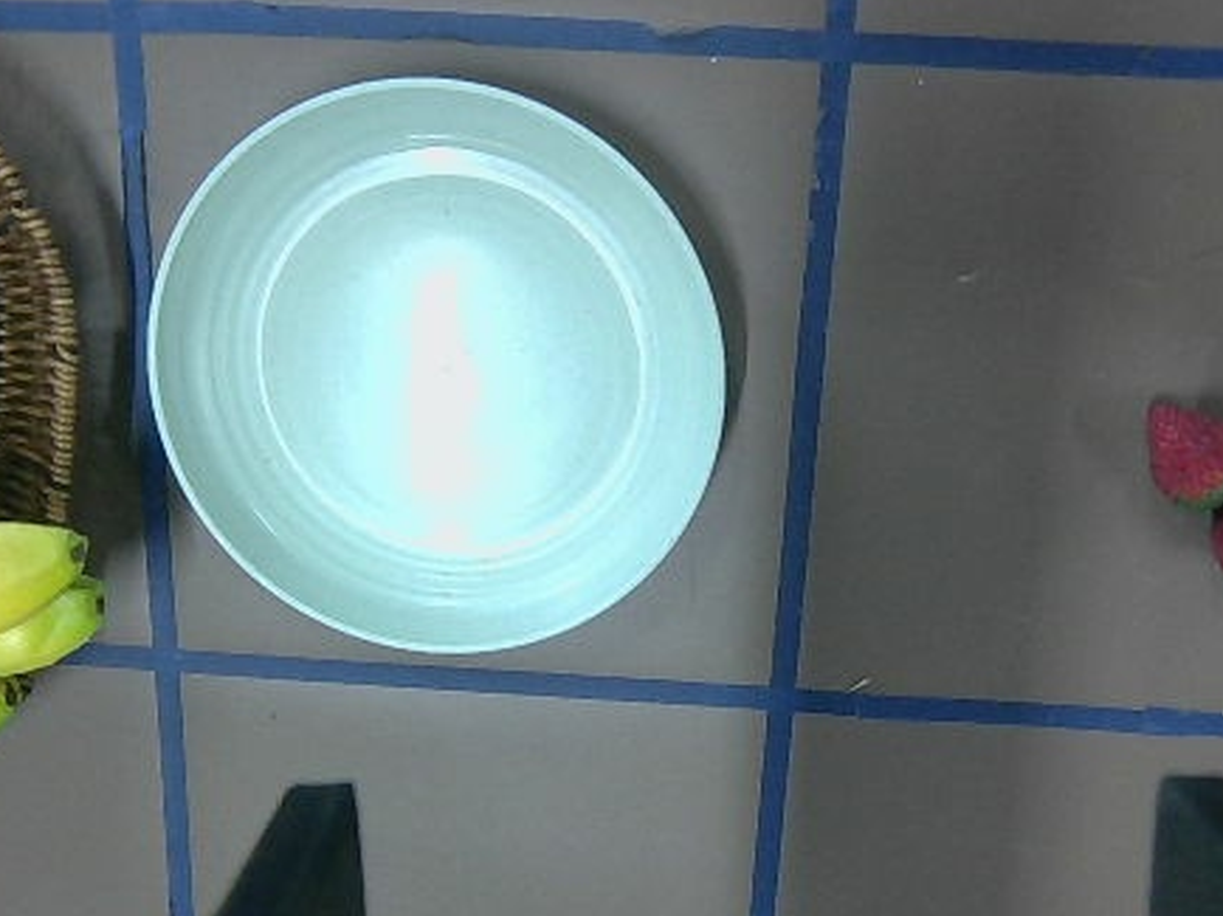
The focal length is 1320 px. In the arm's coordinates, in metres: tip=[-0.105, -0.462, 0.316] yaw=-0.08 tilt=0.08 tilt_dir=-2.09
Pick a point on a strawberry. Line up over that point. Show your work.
Strawberry: pixel (1196, 469)
Spot straight below the gripper: (741, 349)
Gap right in the picture ~ 0.153 m
Gap up in the picture ~ -0.038 m
Picture right, in the arm's axes = (cos(yaw), sin(yaw)) = (cos(-0.08), sin(-0.08)) = (0.997, -0.080)
Picture up, in the arm's axes = (-sin(yaw), cos(yaw)) = (0.080, 0.997)
Move = gap right * picture right + gap up * picture up = 0.153 * (0.997, -0.080) + (-0.038) * (0.080, 0.997) = (0.150, -0.050) m
Target = tip + move = (-0.105, -0.462) + (0.150, -0.050) = (0.045, -0.512) m
Length of the move = sqrt(0.150**2 + (-0.050)**2) = 0.158 m
Lined up to begin with (within 0.02 m)? 0.158 >= 0.02, so no
